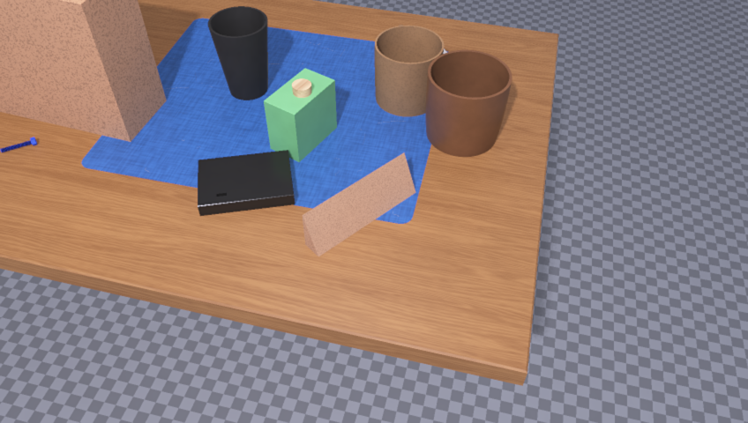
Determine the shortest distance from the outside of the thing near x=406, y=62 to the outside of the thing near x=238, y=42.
about 0.14m
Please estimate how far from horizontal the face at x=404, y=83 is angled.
about 89 deg
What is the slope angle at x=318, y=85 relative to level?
about 1 deg
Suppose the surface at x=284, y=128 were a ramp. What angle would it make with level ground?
about 90 deg
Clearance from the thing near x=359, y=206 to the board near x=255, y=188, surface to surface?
about 0.06m
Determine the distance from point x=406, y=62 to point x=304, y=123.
about 0.21m
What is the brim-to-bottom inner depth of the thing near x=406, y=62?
about 0.09m
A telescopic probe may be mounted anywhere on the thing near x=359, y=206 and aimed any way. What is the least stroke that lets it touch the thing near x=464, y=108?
about 0.07m
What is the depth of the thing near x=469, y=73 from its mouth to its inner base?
about 0.09m
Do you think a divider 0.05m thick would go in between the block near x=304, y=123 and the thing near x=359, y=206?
yes
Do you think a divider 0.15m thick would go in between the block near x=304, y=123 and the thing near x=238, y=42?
no
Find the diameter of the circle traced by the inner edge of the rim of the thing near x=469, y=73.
about 0.10m
